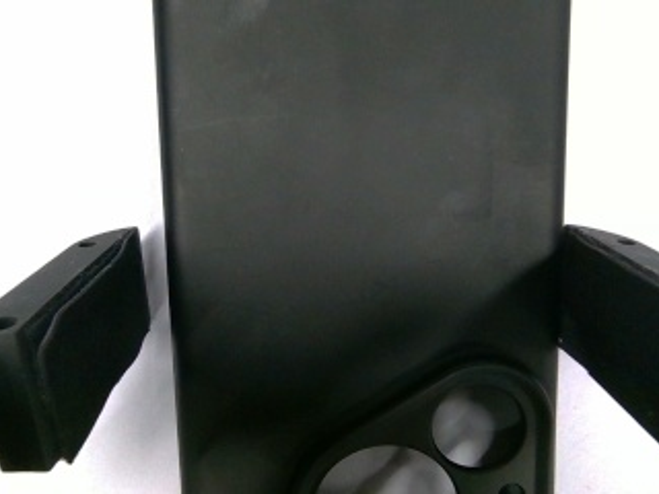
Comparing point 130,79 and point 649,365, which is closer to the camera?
point 649,365

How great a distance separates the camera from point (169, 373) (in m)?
0.10

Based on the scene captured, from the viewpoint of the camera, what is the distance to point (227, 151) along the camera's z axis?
0.08m

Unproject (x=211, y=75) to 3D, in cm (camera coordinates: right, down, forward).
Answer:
(-2.2, -3.2, 8.1)

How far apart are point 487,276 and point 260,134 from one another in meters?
0.05

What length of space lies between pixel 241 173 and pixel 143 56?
4.6cm

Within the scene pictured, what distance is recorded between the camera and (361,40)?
0.08m

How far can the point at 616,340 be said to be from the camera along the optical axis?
79 millimetres

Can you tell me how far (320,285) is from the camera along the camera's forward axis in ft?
0.28

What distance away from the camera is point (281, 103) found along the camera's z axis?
83 millimetres

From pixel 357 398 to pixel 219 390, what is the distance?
0.03 meters

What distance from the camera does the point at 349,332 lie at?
0.09 meters

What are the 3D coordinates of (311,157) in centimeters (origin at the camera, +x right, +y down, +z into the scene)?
(-0.3, -1.7, 8.4)

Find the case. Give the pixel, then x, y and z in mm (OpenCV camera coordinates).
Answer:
[355,206], at (5, -8, 85)

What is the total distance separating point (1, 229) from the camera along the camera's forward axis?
10.5cm

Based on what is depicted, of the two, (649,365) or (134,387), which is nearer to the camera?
(649,365)

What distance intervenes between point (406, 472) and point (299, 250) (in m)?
0.05
